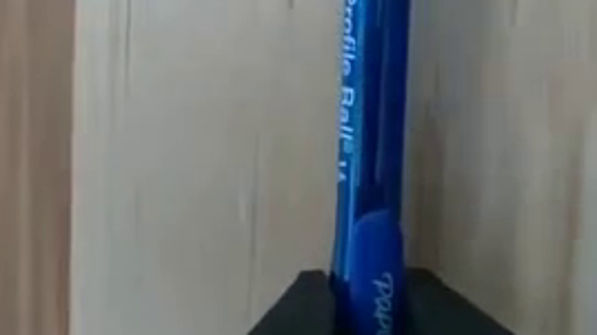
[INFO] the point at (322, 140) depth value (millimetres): 111
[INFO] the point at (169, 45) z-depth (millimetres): 111
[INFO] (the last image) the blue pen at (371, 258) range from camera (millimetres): 93
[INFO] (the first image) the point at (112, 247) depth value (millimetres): 114
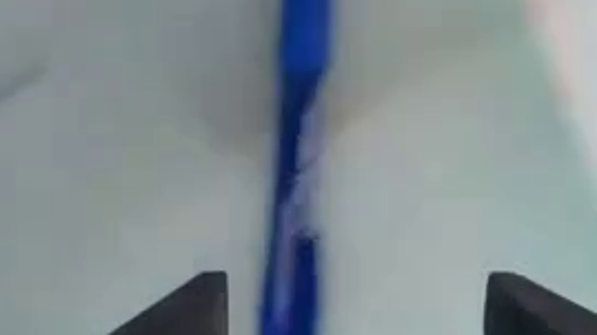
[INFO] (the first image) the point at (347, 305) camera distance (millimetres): 94
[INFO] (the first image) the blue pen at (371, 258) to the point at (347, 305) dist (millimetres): 7
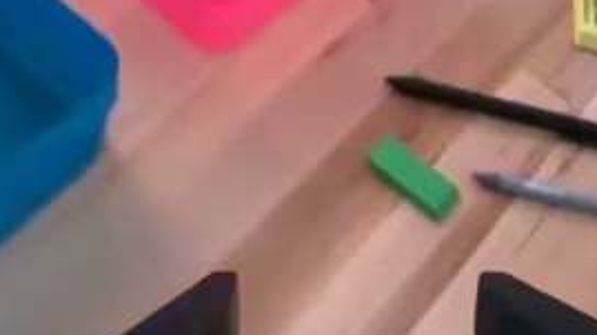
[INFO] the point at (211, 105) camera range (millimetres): 374
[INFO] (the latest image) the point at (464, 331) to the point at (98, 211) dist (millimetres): 182
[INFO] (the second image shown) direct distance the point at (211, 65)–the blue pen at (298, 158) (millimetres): 29
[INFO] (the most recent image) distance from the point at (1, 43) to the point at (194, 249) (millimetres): 145
